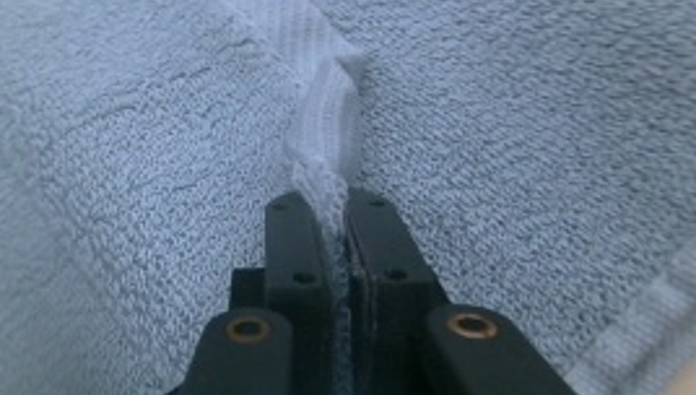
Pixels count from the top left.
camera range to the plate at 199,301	Not found.
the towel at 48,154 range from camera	13.7 centimetres.
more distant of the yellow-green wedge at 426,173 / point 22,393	Yellow-green wedge not found.
